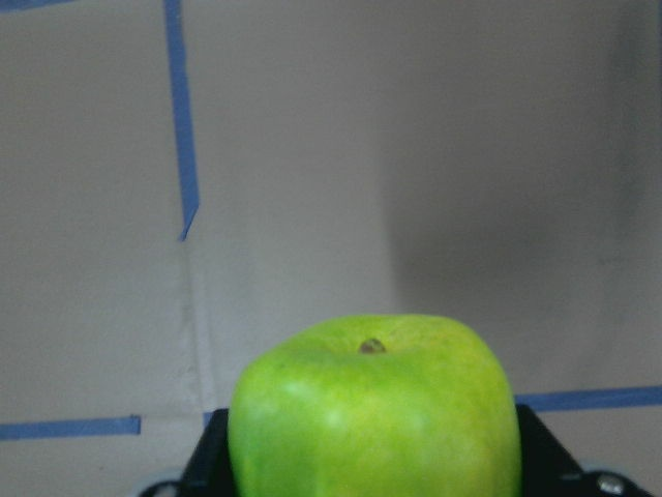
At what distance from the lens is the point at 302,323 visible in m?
0.255

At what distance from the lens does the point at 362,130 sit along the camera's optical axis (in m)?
0.243

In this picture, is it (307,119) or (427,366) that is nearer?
(427,366)

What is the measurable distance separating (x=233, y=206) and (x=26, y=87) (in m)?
0.134

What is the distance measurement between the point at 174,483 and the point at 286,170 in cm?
17.1

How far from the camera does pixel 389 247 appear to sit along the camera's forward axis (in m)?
0.246

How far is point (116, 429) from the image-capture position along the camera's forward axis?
0.892 ft

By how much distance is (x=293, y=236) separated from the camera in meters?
0.252

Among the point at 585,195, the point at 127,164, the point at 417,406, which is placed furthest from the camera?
the point at 127,164

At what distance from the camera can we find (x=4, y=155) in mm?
267

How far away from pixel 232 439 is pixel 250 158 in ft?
0.517

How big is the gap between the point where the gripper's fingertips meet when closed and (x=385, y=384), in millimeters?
32

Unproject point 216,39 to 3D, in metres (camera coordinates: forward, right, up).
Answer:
(0.248, -0.060, 0.108)

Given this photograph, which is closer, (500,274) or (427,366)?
(427,366)

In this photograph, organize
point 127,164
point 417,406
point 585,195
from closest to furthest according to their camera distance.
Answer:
point 417,406 < point 585,195 < point 127,164

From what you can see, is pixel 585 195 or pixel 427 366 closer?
pixel 427 366

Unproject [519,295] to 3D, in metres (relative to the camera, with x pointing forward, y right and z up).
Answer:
(0.240, 0.093, -0.024)

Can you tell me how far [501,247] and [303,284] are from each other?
0.102 m

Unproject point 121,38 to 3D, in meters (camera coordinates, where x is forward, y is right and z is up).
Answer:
(0.254, -0.112, 0.111)

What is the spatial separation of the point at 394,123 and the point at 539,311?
11.8 centimetres

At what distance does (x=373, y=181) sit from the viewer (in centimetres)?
24.5

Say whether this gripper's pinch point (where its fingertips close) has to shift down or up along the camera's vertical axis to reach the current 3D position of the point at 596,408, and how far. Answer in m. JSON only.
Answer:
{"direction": "down", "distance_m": 0.022}

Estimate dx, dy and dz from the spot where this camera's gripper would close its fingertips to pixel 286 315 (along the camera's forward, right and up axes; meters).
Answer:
(0.095, -0.037, 0.022)

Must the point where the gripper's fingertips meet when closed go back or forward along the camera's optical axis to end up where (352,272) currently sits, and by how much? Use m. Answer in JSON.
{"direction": "forward", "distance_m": 0.089}

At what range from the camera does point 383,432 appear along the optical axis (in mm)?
126

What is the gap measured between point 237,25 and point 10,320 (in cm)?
20.8

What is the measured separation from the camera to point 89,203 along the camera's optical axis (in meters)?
0.264
